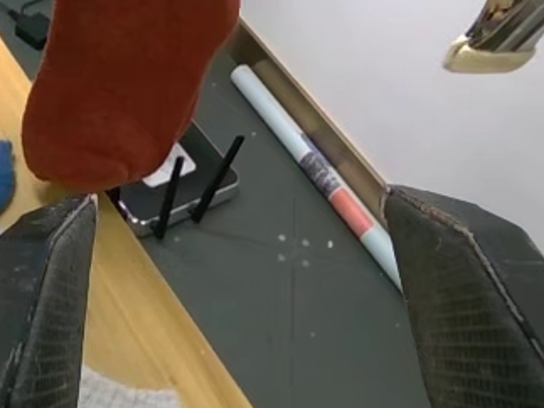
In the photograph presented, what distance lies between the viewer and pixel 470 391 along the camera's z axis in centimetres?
7.9

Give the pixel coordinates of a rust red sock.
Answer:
(135,41)

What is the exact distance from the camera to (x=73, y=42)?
0.280m

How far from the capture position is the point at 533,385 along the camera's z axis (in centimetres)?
6.6

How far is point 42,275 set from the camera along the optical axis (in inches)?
2.84

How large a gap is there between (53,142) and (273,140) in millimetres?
994

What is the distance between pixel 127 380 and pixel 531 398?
0.261 m

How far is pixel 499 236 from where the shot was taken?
8.1cm

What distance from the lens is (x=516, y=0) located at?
19.2 centimetres

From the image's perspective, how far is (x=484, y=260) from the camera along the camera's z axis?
0.077 meters

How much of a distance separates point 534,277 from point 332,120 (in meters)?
1.196

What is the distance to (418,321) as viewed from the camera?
0.098 m

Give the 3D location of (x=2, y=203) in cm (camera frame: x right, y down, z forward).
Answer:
(-14.3, 0.0, 33.5)

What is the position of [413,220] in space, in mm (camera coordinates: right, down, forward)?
(20, 2, 98)

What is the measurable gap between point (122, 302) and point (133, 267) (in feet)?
0.070
